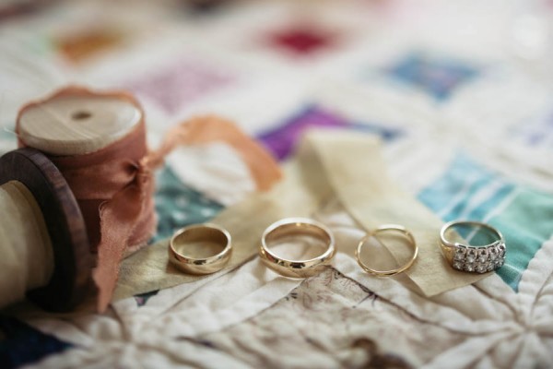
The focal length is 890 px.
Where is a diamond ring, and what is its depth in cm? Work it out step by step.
Location: (474, 252)
Endpoints: (441, 243), (504, 257)
Size in the image = sqrt((504 - 441)**2 + (257 - 243)**2) = 65 px
Physical size ~ 1.9 cm
Distance = focal length * physical size / size in the image = 890 * 1.9 / 65 = 26.0 cm
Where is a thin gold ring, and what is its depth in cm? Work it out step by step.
Location: (296, 231)
Endpoints: (259, 248), (335, 246)
Size in the image = sqrt((335 - 259)**2 + (248 - 246)**2) = 76 px
Physical size ~ 2.3 cm
Distance = focal length * physical size / size in the image = 890 * 2.3 / 76 = 26.9 cm
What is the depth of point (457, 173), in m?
0.319
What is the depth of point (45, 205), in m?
0.249
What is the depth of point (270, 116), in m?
0.370
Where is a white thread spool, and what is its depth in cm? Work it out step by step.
Location: (77, 124)
Endpoints: (18, 132), (141, 115)
Size in the image = sqrt((141 - 18)**2 + (132 - 115)**2) = 124 px
Physical size ~ 3.7 cm
Distance = focal length * physical size / size in the image = 890 * 3.7 / 124 = 26.6 cm
